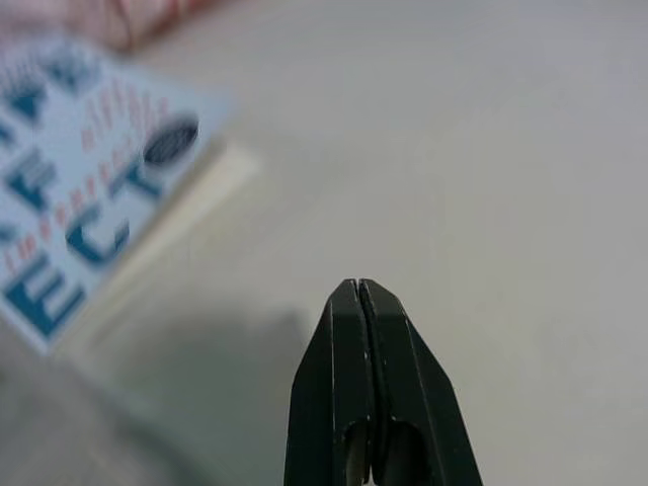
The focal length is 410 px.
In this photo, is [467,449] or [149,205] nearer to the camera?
[467,449]

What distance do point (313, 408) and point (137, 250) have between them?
0.519 ft

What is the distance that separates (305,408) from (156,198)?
0.536 feet

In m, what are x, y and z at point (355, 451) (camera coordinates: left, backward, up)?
(-0.005, -0.067, -0.035)

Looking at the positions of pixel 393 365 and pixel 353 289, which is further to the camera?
pixel 353 289

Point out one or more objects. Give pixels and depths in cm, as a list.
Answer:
- book [82,203]: 20.9 cm

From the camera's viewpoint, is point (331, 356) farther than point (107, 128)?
No

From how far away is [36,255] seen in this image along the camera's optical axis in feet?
0.649

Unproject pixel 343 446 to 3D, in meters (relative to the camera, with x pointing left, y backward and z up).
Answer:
(-0.002, -0.061, -0.031)

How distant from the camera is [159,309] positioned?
0.653 ft

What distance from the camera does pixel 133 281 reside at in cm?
19.8

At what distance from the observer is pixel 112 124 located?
23.5 cm

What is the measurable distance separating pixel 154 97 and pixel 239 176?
7.0 centimetres

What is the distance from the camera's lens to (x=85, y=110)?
24.5 cm

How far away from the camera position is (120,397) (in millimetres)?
179

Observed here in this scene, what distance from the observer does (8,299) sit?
7.44 inches

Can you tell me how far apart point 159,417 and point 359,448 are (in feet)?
0.454

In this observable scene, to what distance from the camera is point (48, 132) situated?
0.785 ft
